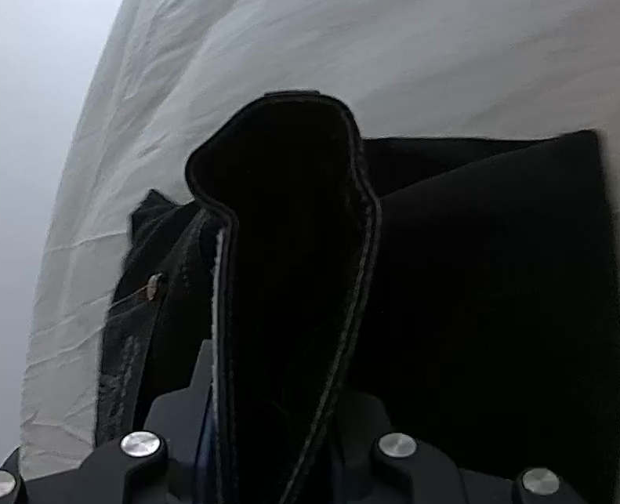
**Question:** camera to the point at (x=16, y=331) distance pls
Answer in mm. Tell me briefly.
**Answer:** It's about 1108 millimeters away.

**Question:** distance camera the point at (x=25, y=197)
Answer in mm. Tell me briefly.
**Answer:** The camera is 1188 millimeters from the point at (x=25, y=197).

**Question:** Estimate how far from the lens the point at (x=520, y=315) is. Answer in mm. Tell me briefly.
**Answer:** It's 158 millimeters away.

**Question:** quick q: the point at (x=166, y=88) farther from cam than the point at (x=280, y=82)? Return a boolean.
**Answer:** true

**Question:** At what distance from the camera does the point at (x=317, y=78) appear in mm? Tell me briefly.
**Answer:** Depth: 338 millimeters.

